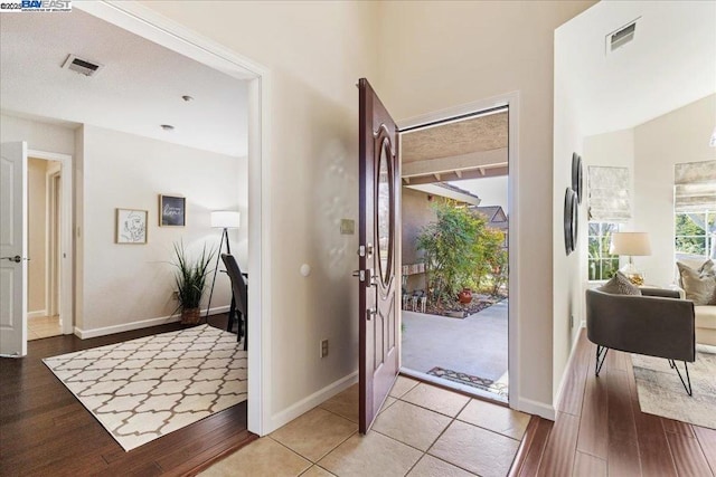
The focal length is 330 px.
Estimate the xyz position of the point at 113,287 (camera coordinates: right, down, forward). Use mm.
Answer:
(-3060, 616, 4160)

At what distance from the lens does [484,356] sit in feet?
11.8

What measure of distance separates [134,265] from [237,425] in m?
3.23

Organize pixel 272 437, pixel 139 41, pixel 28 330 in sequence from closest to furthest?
pixel 272 437 → pixel 139 41 → pixel 28 330

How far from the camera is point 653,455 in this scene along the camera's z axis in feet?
5.99

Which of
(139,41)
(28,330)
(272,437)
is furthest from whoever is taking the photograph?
(28,330)

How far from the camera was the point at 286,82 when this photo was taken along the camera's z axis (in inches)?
84.4

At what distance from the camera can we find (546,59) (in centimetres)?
217

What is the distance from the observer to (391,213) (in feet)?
8.79

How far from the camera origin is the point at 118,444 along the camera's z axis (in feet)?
6.25

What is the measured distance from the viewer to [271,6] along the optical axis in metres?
2.05

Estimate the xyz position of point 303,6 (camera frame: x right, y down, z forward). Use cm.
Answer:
(-37, -159, 227)

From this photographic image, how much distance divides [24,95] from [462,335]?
5.51 m

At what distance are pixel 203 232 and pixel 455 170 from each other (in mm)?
4227

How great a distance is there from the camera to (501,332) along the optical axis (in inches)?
184

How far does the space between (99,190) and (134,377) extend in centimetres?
251

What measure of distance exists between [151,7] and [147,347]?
3325mm

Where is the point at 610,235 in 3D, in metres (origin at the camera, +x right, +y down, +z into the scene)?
(3.88, -0.05, 5.11)

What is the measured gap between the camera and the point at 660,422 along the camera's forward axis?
2.15 metres

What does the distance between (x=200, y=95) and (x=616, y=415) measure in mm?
4323

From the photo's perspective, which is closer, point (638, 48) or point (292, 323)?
point (292, 323)

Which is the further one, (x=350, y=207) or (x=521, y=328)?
(x=350, y=207)
